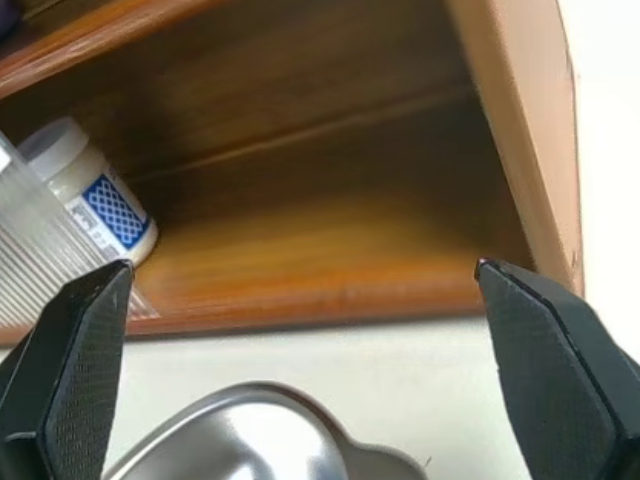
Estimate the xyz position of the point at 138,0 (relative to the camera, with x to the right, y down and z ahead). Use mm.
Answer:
(-62, -82, 203)

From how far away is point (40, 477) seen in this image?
68 millimetres

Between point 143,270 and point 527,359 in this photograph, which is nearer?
point 527,359

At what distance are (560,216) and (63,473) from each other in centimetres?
19.4

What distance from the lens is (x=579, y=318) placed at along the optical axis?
0.287 feet

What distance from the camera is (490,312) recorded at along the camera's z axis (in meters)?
0.109

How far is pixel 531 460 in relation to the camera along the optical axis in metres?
0.091

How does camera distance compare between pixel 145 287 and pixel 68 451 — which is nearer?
pixel 68 451

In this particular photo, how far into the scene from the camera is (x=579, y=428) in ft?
0.262

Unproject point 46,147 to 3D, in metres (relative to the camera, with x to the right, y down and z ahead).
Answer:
(-0.161, -0.055, 0.344)

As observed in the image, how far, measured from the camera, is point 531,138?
194 mm

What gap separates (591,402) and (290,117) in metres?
0.339

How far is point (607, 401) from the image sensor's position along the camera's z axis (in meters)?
0.076

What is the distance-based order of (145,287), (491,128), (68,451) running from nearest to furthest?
(68,451) < (491,128) < (145,287)

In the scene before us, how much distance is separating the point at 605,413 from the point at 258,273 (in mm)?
255

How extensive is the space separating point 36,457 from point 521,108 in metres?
0.164

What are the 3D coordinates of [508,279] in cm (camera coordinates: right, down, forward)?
(3.1, 0.7, 10.3)

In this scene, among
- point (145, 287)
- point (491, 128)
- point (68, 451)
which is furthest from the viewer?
point (145, 287)

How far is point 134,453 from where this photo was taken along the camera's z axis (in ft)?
0.701

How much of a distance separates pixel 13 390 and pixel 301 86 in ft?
1.080

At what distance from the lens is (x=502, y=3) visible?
178mm

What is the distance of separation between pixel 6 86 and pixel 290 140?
0.207m
